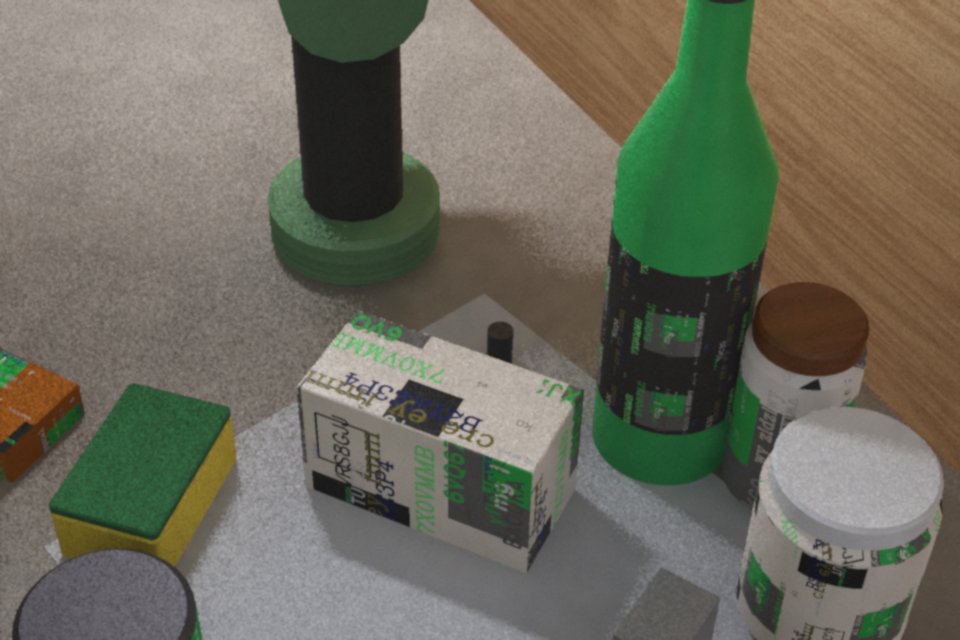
| distance from camera to the cap at pixel x=500, y=341 (millimetres) | 887 |
| the jar at pixel x=840, y=529 distance from viewpoint (millimetres) | 686 |
| the point at x=430, y=481 depth value (millimetres) | 784 |
| the point at x=400, y=519 vs the point at x=203, y=199 nearer | point at x=400, y=519 |
